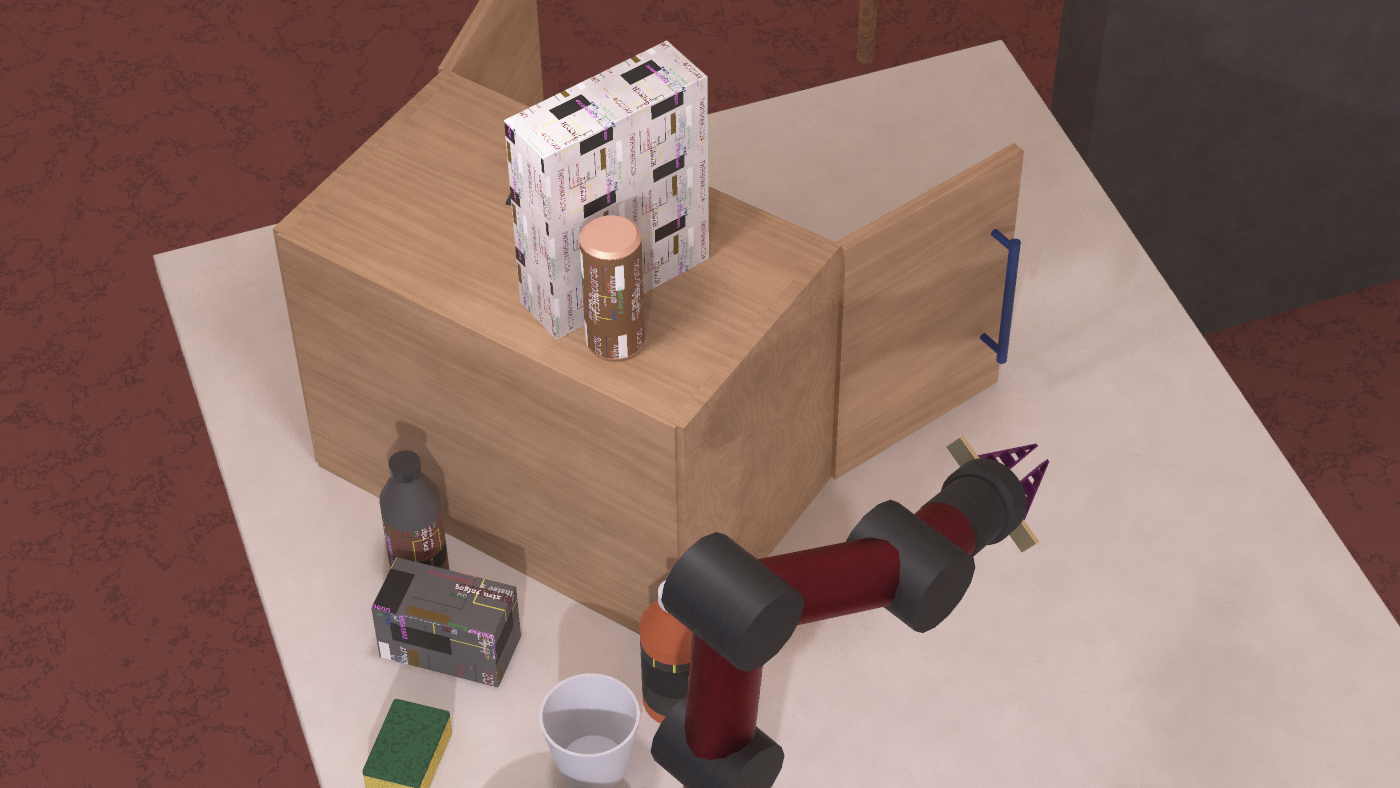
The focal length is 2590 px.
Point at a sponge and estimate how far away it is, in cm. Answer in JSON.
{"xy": [408, 746], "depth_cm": 238.3}
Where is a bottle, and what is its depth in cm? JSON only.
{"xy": [412, 513], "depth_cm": 244.9}
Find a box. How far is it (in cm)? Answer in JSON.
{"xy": [608, 169], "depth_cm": 220.6}
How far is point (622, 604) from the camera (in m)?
2.488
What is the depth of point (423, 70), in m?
4.241
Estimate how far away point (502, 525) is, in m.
2.519
